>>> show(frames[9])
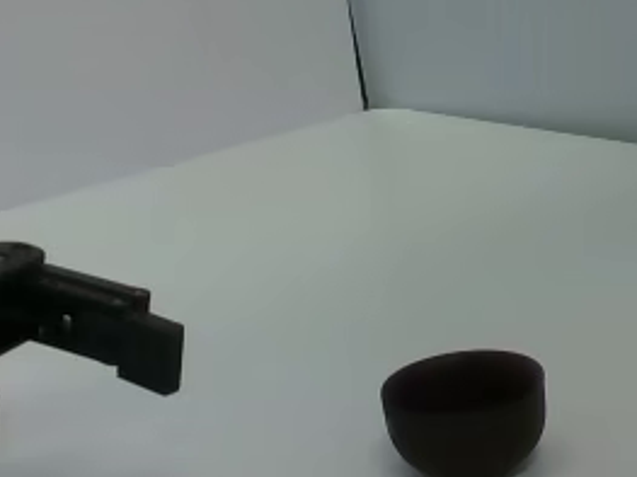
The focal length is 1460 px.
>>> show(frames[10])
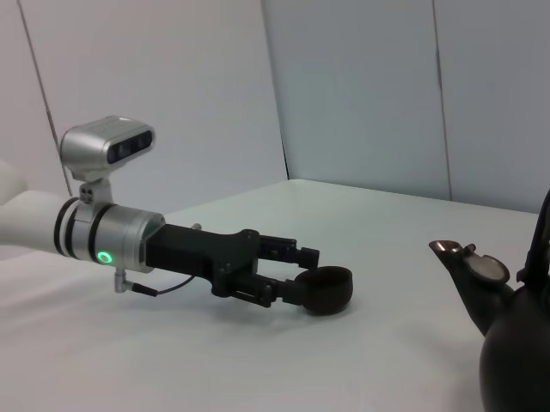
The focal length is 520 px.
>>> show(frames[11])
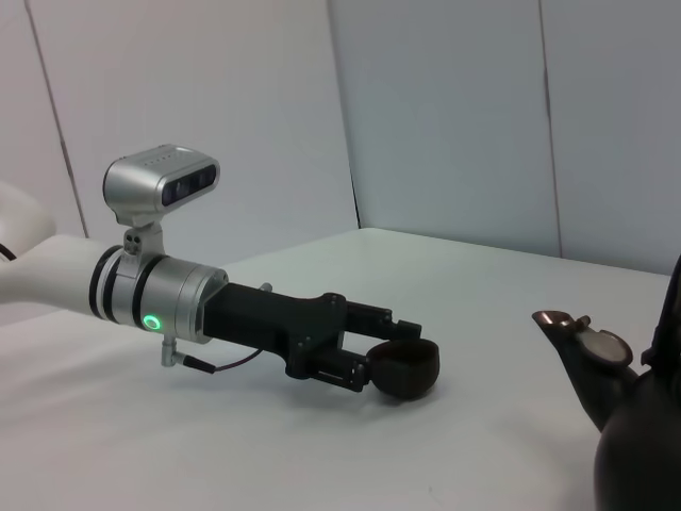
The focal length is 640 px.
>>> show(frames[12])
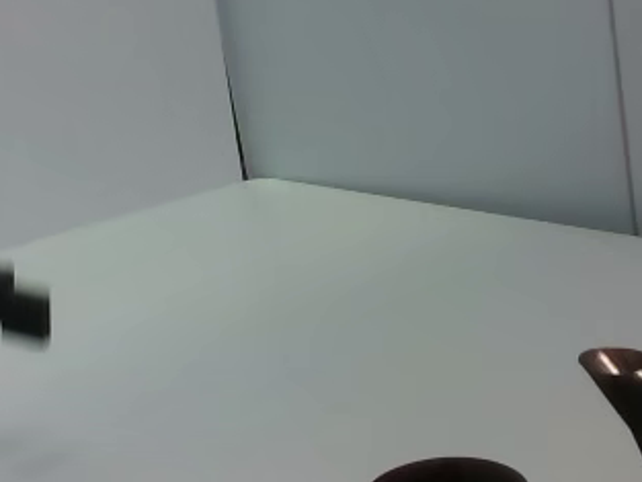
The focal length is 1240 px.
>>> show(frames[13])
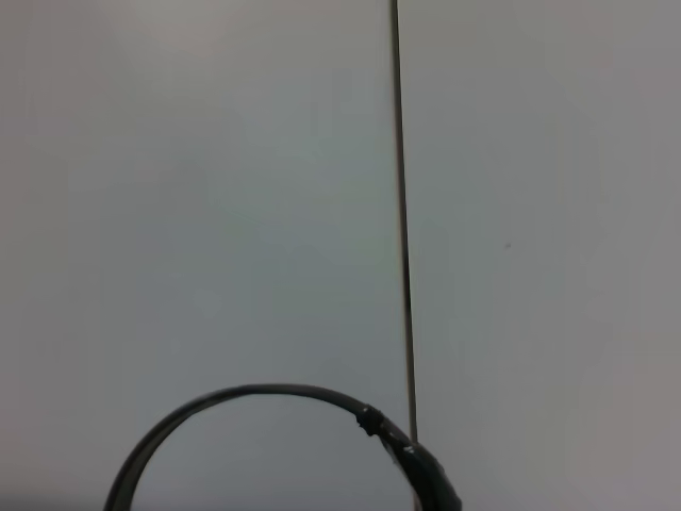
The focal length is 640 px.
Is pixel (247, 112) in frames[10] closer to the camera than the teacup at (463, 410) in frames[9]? nope
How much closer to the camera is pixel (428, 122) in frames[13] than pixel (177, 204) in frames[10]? 412 millimetres
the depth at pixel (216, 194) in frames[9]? approximately 866 millimetres
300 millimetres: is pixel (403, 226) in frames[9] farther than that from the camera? yep
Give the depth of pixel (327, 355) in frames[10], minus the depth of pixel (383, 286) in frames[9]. -267 millimetres
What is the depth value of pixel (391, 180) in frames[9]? approximately 832 millimetres
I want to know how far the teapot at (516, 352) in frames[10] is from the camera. approximately 232 millimetres
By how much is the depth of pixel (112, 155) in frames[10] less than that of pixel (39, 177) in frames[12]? 486 millimetres
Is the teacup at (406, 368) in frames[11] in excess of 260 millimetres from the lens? yep
